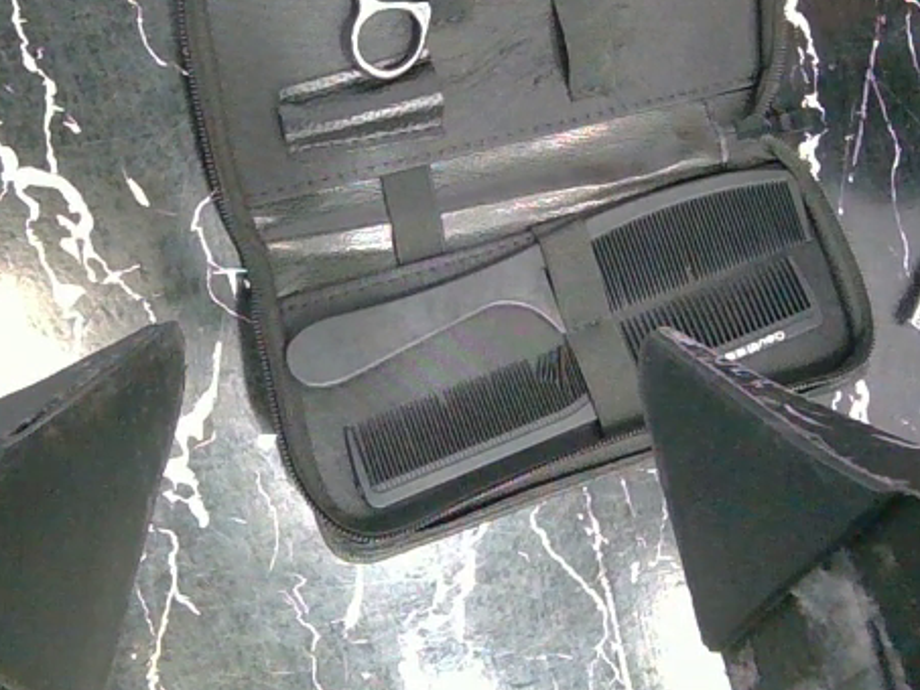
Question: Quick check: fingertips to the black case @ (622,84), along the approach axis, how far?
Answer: Depth-wise, along the approach, the black case @ (622,84) lies in front of the fingers by 153 mm.

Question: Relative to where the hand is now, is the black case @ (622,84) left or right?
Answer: Relative to the gripper, the black case @ (622,84) is on the right.

